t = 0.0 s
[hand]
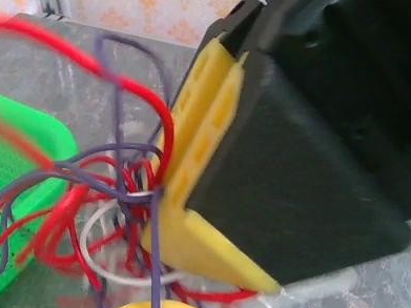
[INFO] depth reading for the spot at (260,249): 10.1 centimetres
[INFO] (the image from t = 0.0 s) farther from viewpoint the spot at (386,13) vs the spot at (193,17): the spot at (193,17)
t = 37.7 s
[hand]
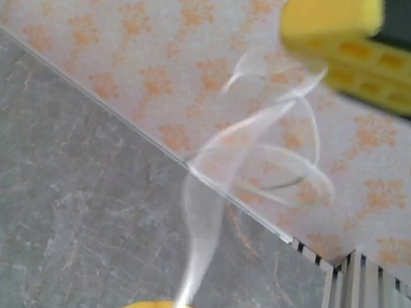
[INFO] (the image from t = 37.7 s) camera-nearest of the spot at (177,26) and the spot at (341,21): the spot at (341,21)
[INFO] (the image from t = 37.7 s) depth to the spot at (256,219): 57.4 centimetres
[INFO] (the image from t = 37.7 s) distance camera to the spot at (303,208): 63.7 centimetres
